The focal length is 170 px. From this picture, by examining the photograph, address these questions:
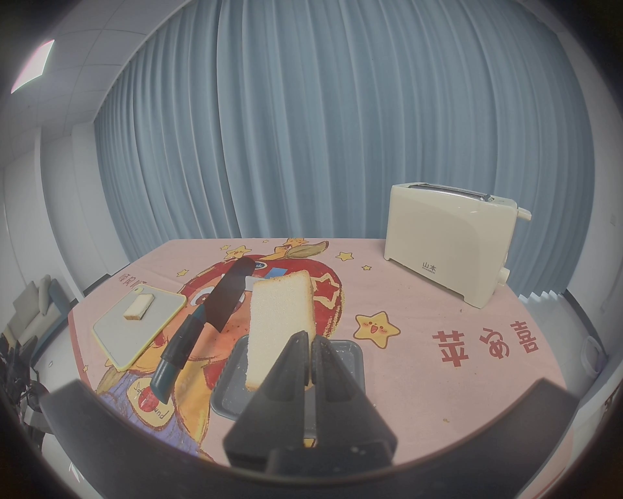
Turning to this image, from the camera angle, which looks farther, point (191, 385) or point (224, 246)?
point (224, 246)

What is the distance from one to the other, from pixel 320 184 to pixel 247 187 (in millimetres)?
472

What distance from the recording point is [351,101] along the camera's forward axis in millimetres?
638

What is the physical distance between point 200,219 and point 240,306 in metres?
1.276

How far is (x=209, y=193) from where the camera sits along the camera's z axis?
106.6cm

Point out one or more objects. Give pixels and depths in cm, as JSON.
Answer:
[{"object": "grey tray", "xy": [351, 363], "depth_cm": 16.4}, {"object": "bread slice", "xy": [281, 325], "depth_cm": 9.5}]

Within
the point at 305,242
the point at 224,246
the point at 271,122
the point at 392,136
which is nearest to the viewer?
the point at 305,242

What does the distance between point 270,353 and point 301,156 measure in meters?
0.924

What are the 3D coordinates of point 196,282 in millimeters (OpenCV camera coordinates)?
(-265, 76, 342)

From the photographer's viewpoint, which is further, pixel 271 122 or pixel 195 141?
pixel 195 141

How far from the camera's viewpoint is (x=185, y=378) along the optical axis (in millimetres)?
149

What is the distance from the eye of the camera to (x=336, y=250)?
418mm

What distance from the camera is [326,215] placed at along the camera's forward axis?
0.944 metres

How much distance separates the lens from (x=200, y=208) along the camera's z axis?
1165 millimetres

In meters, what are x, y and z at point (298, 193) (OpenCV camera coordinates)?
(-0.077, -0.319, 0.926)

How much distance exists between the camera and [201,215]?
1.196 metres

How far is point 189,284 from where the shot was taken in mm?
336

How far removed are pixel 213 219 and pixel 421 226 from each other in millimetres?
1314
